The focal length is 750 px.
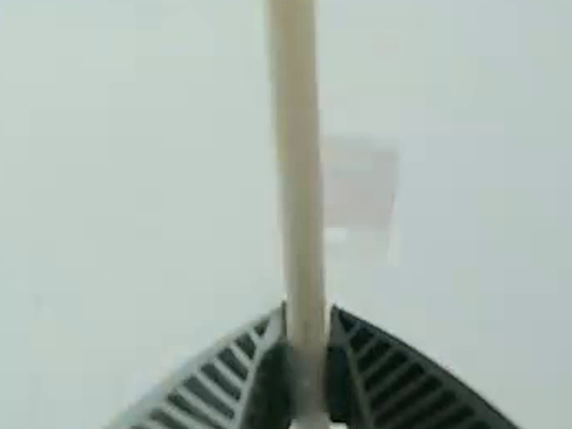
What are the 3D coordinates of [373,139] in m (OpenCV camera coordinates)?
(0.054, -0.046, 0.456)

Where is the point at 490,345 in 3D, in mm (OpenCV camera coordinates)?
(132, 85, 477)

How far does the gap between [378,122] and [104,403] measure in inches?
9.04

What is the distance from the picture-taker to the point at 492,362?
479 mm

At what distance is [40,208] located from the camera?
16.71 inches

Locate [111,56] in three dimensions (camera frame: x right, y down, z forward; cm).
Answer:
(-9.4, -8.6, 41.6)

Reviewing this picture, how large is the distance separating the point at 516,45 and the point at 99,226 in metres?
0.271

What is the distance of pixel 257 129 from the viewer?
1.441 ft

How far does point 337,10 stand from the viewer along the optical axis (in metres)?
0.437

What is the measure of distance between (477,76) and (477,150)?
0.046 m

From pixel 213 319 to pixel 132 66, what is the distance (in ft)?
0.503

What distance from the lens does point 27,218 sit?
16.70 inches

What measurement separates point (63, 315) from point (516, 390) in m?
0.284

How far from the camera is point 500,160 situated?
461 mm

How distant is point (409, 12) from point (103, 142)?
0.637ft

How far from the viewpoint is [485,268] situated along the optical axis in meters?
0.470

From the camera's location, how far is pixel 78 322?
440 millimetres

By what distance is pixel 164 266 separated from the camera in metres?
0.445
